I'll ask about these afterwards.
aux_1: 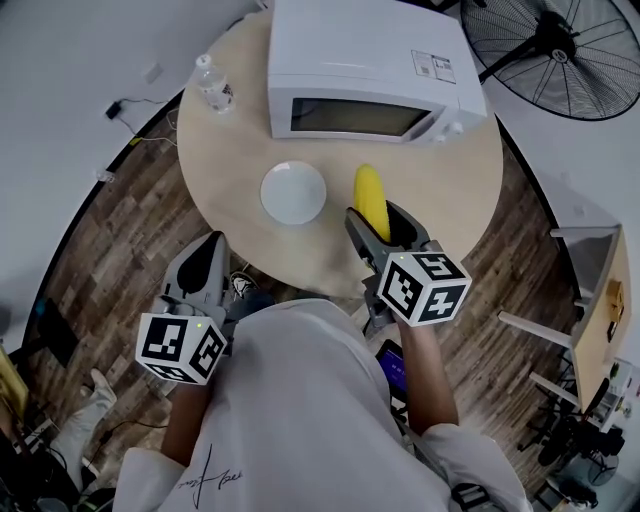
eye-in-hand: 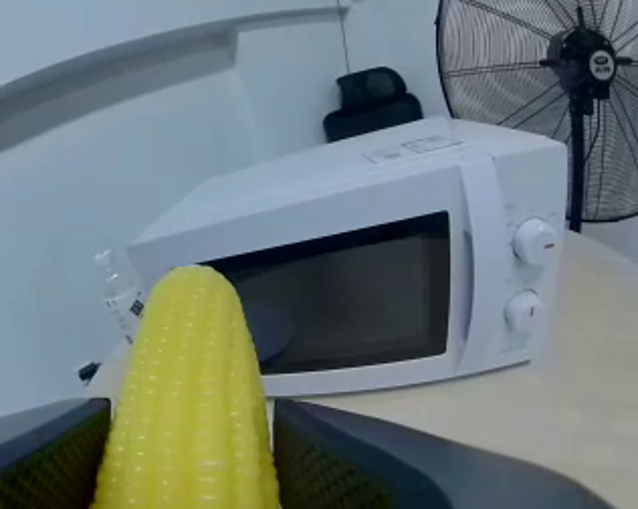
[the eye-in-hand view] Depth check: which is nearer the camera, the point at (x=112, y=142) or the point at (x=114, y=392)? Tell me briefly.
The point at (x=114, y=392), it seems.
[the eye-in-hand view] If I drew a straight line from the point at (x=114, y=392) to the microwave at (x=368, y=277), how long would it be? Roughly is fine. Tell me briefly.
Around 0.45 meters, point to point.
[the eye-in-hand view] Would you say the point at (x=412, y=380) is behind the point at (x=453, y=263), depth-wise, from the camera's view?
yes
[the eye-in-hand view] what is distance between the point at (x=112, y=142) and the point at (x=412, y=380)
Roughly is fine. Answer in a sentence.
They're about 1.12 meters apart.
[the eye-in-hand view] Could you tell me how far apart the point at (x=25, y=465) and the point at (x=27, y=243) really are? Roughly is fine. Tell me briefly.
Straight line: 1.15 meters.
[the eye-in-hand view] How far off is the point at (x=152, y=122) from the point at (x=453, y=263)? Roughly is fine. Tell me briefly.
Somewhere around 1.10 meters.
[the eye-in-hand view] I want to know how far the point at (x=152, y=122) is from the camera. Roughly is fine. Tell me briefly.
0.96 meters or so.
